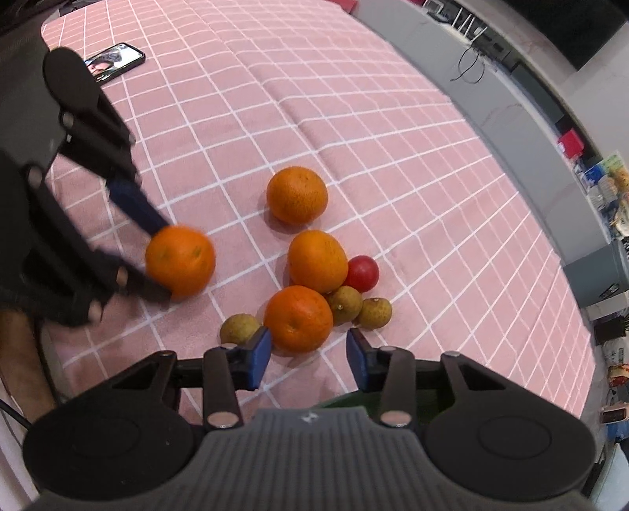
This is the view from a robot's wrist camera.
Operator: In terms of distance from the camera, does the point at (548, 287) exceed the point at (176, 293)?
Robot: Yes
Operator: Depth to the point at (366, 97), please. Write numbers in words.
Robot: Thirteen inches
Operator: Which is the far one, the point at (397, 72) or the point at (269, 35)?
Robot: The point at (397, 72)
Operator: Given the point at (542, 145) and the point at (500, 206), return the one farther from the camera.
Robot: The point at (542, 145)
